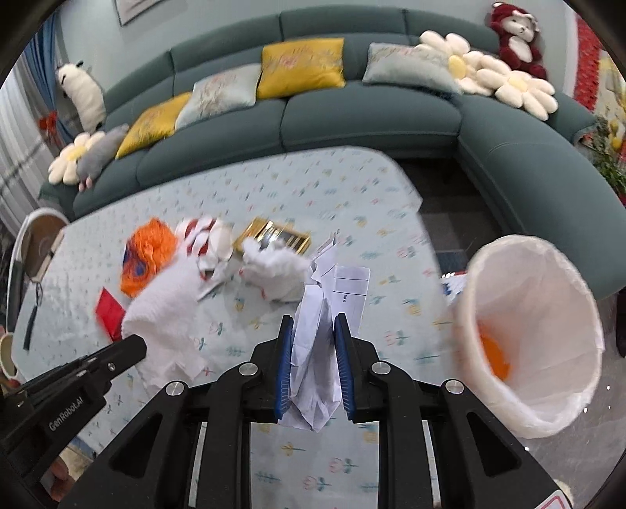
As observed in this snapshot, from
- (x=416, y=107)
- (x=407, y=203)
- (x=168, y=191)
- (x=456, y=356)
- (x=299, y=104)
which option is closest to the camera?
(x=456, y=356)

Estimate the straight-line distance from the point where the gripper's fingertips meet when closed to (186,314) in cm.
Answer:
10.5

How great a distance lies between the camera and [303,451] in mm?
167

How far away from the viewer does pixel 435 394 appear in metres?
0.069

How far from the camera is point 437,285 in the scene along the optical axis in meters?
0.244

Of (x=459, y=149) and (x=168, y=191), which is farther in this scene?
(x=459, y=149)

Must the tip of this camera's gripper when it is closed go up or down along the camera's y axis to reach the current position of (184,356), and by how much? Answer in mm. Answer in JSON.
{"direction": "down", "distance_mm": 38}

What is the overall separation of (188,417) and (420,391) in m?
0.079

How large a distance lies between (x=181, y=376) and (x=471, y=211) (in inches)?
43.15

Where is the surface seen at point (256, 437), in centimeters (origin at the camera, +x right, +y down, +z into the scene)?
(-5.3, 16.1, 17.8)

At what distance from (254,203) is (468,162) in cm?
77.1

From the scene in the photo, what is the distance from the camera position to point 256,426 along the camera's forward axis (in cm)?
18.5

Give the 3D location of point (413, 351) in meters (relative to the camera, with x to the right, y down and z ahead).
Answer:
(0.094, 0.084, 0.207)

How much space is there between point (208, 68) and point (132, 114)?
1.922 ft

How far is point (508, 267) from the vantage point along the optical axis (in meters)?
0.256

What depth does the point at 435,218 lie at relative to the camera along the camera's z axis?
2.858 ft

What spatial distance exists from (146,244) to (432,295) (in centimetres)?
34.8

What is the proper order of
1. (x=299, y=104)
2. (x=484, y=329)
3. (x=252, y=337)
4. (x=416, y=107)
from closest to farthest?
(x=252, y=337), (x=484, y=329), (x=416, y=107), (x=299, y=104)

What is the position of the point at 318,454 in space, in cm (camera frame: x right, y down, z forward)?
(0.4, 16.7, 16.4)

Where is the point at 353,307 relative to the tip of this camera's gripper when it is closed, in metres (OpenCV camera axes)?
(0.026, -0.007, 0.033)

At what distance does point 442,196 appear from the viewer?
3.072 ft

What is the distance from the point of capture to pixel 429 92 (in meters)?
0.745

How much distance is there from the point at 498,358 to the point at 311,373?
1.327 feet

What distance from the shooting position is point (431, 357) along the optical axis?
0.657 ft

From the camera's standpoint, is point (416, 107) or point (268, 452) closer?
point (268, 452)

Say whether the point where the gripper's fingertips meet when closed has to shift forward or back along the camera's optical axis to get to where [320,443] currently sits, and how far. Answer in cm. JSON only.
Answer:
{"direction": "forward", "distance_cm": 4.1}

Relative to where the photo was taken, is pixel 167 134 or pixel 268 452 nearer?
pixel 268 452
